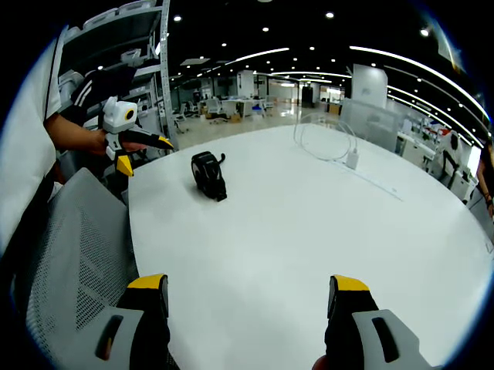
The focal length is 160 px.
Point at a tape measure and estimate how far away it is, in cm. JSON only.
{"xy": [209, 174], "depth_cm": 31.7}
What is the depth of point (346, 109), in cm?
93.0
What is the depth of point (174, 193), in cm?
35.7
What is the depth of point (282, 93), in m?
4.937
